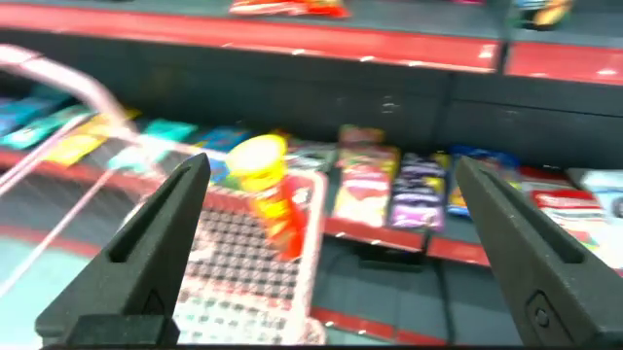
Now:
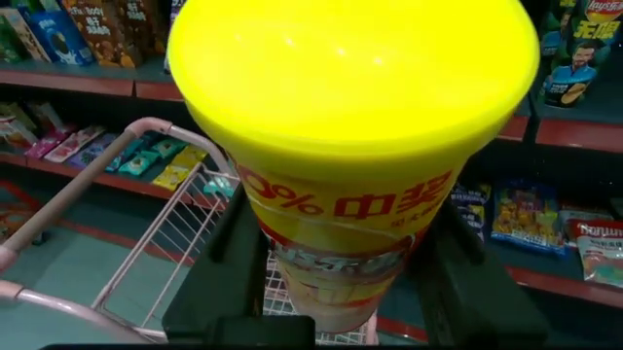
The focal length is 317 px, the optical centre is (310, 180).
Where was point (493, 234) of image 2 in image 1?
[450, 208]
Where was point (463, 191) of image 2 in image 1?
[418, 162]
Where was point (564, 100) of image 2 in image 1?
[540, 20]
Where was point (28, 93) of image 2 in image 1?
out of view
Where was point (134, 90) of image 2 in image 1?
out of view
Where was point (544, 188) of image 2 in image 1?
[504, 158]
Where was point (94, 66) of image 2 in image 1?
out of view
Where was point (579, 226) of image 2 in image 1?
[542, 197]
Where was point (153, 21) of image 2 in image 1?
out of view
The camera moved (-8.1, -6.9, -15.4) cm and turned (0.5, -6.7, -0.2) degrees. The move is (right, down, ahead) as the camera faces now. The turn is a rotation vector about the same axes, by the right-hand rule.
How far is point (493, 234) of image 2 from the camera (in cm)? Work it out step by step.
In image 1: (450, 208)
Lens distortion: small
With the camera's turn undone = (450, 208) rotated by (-0.5, 6.7, 0.2) degrees = (497, 213)
Shift in y = 213 − 234 = -21 px
Pixels from centre = 213 − 180 = 33 px
Depth = (focal length × move down − pixels from centre × move ahead) ÷ shift = (317 × (-6.9) − 33 × (-15.4)) ÷ (-21) = (-2187.3 − (-508.2)) ÷ (-21) = -1679.1 ÷ (-21) = 80.0 cm
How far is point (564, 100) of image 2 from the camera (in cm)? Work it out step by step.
In image 1: (540, 20)
Lens distortion: small
With the camera's turn undone = (540, 20) rotated by (-0.5, 6.7, 0.2) degrees = (601, 9)
Shift in y = 9 − 100 = -91 px
Pixels from centre = 9 − 180 = -171 px
Depth = (focal length × move down − pixels from centre × move ahead) ÷ shift = (317 × (-6.9) − (-171) × (-15.4)) ÷ (-91) = (-2187.3 − 2633.4) ÷ (-91) = -4820.7 ÷ (-91) = 53.0 cm
